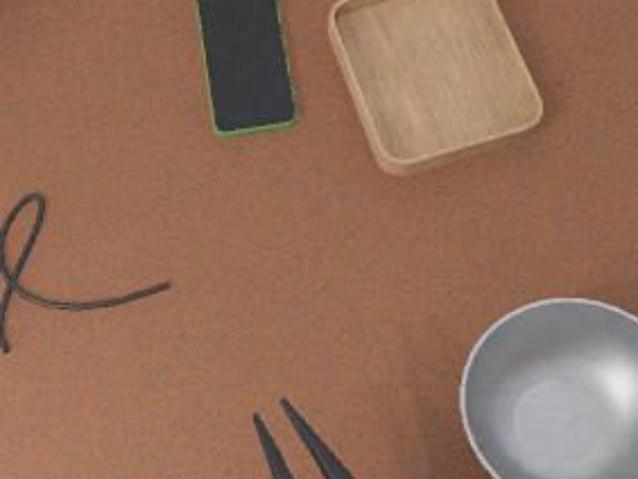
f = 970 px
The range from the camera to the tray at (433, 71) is 90.2 cm.
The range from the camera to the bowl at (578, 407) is 77.8 cm.
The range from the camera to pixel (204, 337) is 79.8 cm.
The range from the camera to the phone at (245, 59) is 89.9 cm.
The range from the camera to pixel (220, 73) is 89.3 cm.
